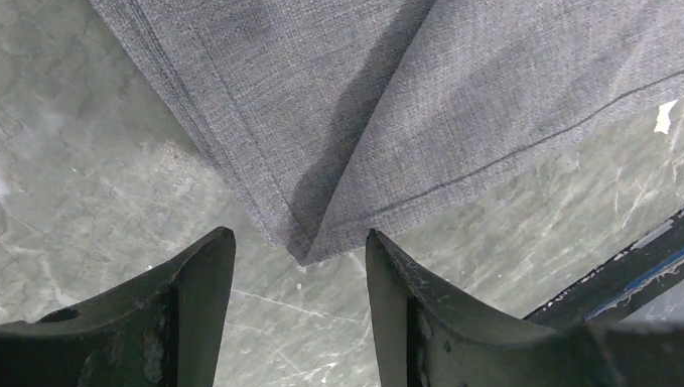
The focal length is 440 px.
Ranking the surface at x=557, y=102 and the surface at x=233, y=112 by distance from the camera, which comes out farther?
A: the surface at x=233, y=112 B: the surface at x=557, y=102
B
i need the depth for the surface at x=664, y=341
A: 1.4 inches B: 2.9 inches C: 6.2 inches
A
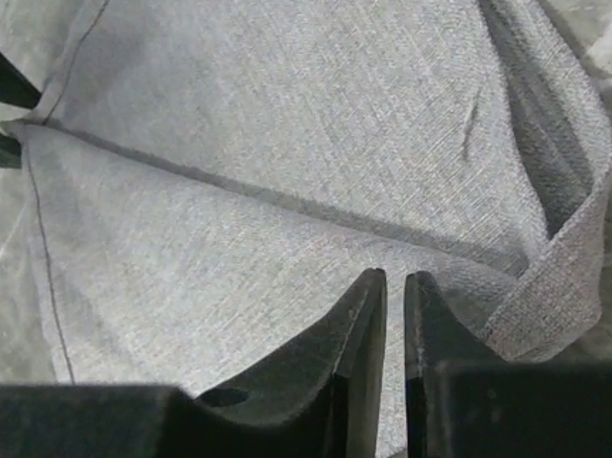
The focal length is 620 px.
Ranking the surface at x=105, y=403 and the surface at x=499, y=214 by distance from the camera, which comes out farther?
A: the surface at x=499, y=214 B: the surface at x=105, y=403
A
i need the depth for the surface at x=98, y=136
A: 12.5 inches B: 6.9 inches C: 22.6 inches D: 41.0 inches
A
